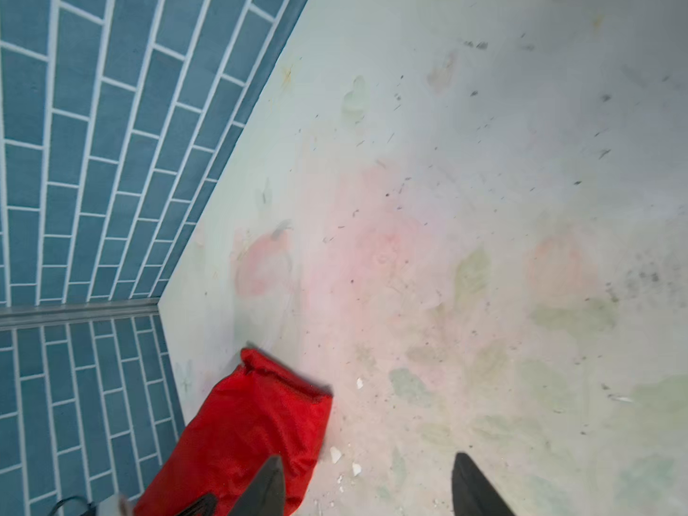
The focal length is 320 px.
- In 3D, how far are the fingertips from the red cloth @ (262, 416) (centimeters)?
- 39 cm.
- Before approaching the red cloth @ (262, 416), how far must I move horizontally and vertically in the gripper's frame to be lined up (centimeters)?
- 14 cm to the left / 26 cm down.
